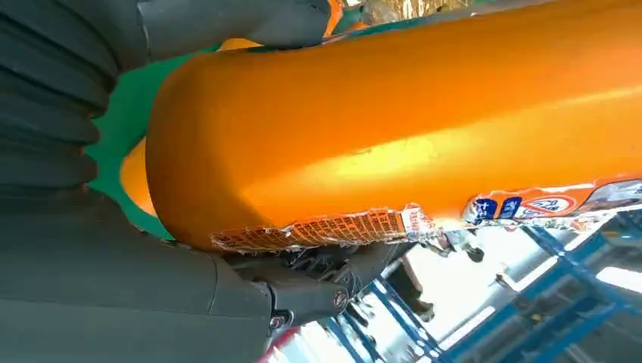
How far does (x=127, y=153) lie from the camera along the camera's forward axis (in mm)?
318

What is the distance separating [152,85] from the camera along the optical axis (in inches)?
11.09
